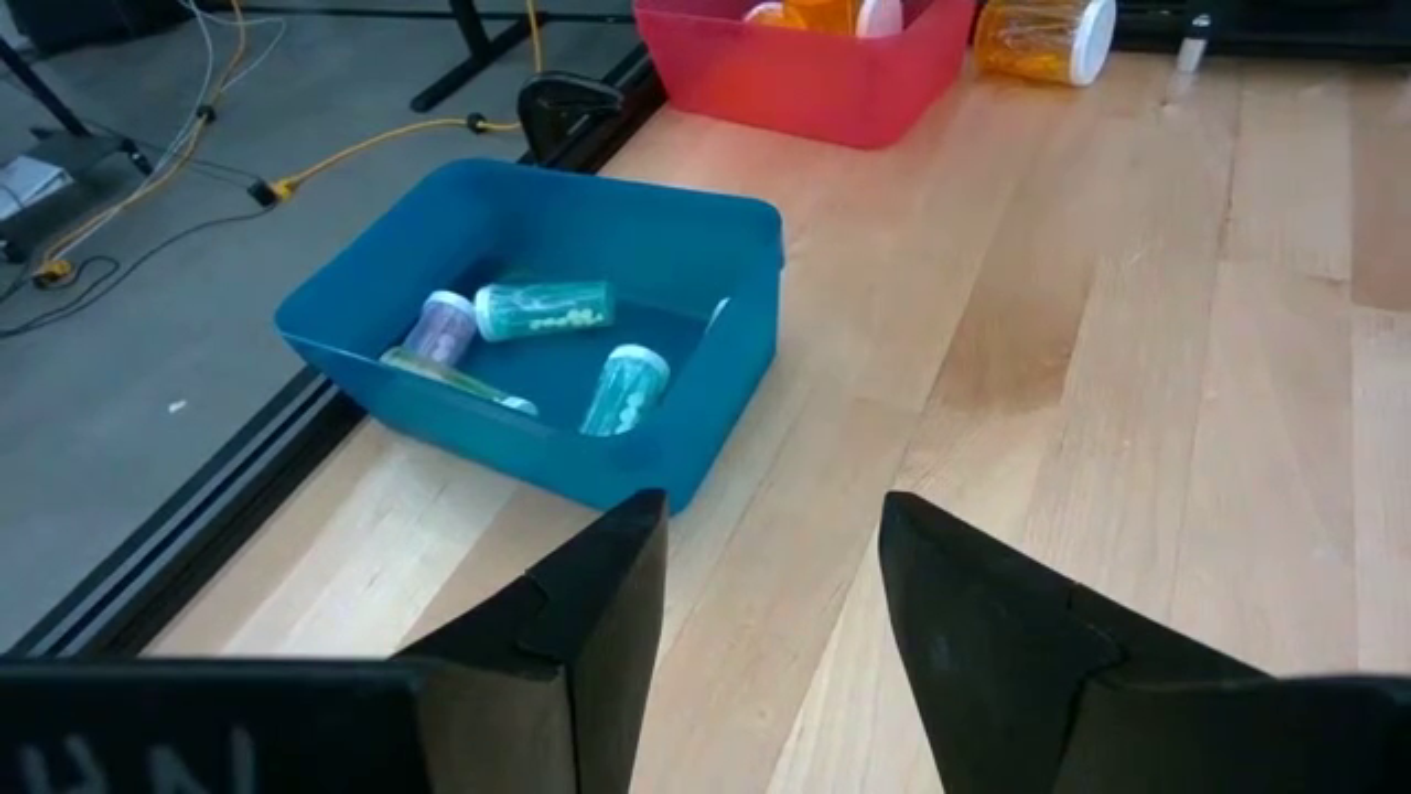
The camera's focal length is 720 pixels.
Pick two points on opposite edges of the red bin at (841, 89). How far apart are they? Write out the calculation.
Real size ≈ 18.9 cm
Edges: (660, 73), (957, 73)
Apparent size = 957 - 660 = 297 px
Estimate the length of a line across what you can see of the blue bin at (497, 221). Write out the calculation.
Real size ≈ 20.2 cm
Edges: (290, 297), (765, 367)
Apparent size = sqrt((765 - 290)^2 + (367 - 297)^2) = 480 px
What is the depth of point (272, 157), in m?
2.647
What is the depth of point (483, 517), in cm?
29.3
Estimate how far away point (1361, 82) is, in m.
0.381
